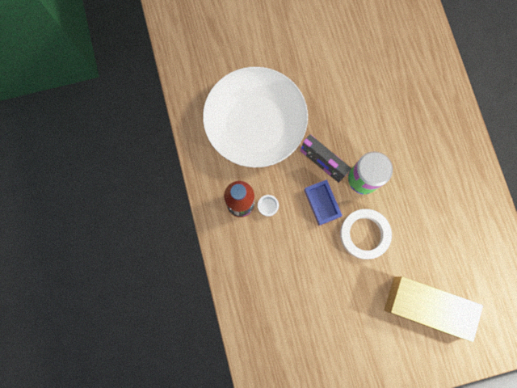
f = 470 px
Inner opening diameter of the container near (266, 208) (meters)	0.04 m
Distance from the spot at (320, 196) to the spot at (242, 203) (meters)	0.21 m
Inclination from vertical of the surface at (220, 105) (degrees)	52°
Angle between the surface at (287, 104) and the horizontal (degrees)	35°
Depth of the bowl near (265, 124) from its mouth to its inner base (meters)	0.06 m
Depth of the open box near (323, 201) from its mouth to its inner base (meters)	0.02 m
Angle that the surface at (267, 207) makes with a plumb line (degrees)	90°
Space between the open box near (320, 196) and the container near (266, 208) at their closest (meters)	0.07 m
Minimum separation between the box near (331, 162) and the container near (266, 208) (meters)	0.13 m
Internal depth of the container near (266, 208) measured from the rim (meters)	0.02 m
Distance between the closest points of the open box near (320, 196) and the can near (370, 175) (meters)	0.05 m
